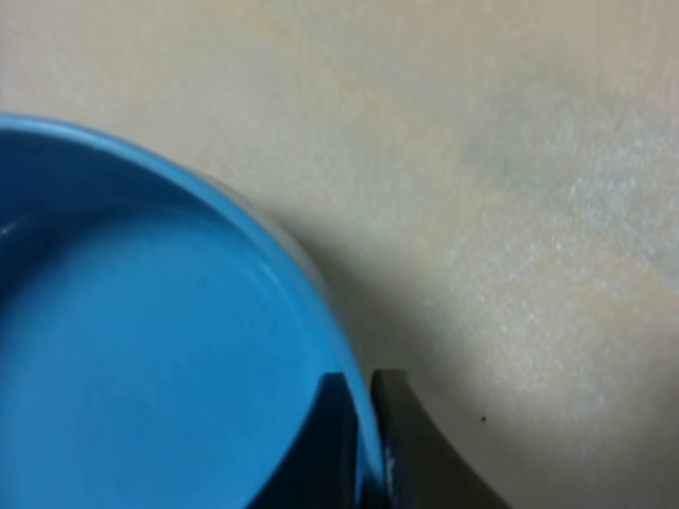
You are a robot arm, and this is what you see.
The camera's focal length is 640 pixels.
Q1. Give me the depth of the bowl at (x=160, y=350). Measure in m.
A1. Estimated at 0.146 m.

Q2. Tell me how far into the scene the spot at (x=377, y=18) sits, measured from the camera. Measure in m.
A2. About 0.151 m from the camera.

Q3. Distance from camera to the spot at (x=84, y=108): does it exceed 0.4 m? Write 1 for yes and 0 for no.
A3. 0

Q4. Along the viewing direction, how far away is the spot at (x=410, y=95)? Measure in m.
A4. Depth: 0.153 m.

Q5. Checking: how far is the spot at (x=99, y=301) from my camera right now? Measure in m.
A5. 0.147 m.

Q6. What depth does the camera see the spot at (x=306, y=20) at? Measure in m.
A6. Close to 0.153 m.

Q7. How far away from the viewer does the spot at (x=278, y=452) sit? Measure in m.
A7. Its depth is about 0.143 m.

